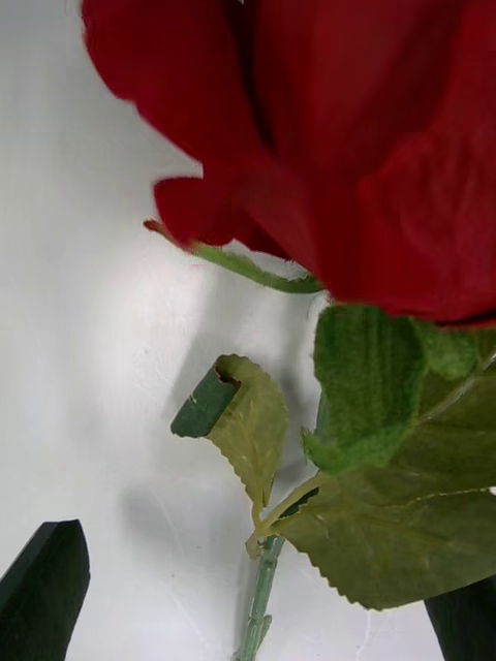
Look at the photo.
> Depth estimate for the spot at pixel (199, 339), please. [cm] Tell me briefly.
It's 10.2 cm away.
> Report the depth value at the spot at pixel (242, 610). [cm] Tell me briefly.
Somewhere near 14.2 cm.
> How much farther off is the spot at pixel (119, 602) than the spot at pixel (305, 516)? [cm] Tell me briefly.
Around 5.6 cm, I think.
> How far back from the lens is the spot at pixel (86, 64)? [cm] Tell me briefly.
Estimated at 8.1 cm.
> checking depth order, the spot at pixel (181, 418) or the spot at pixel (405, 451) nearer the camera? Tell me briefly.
It's the spot at pixel (405, 451).
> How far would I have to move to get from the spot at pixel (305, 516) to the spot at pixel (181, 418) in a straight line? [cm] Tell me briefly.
Somewhere around 3.7 cm.
